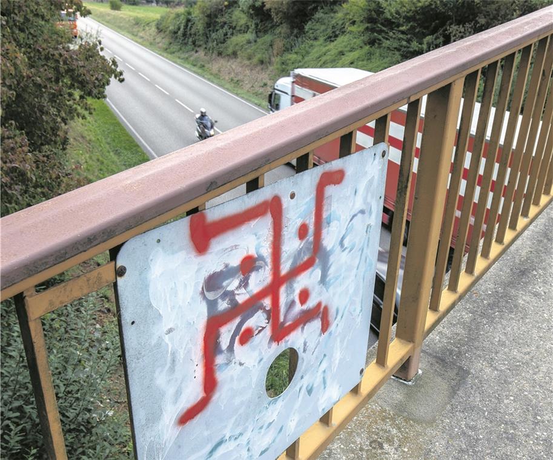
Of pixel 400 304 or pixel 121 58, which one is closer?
pixel 400 304

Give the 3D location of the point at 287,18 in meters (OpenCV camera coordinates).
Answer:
(0.52, -10.15, 27.88)

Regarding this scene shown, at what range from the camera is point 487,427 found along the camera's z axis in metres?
1.96

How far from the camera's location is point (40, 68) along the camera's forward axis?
30.1 ft

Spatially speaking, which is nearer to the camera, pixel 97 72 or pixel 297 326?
pixel 297 326

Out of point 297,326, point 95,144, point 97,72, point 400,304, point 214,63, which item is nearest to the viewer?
point 297,326

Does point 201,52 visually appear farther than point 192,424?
Yes

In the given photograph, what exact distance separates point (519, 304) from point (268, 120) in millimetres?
1931

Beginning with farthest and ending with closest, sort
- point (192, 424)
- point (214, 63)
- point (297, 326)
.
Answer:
point (214, 63) > point (297, 326) > point (192, 424)

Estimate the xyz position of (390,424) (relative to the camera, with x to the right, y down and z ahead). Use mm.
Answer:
(384, 653, 1948)

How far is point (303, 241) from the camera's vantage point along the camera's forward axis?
123 cm

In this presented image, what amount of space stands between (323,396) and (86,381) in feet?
13.5

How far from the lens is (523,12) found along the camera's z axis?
53.2 ft

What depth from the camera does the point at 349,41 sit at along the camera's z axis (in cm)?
2309

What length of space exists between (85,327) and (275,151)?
535 centimetres

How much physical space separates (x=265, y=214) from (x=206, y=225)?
16cm

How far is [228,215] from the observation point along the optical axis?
1003mm

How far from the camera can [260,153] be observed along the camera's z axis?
3.24 ft

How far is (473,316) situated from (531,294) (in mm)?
366

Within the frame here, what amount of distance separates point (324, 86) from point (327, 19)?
14.3 meters

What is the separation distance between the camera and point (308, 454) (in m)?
1.57

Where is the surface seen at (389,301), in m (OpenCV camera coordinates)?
(0.33, 0.21, 1.72)

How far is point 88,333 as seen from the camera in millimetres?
6246
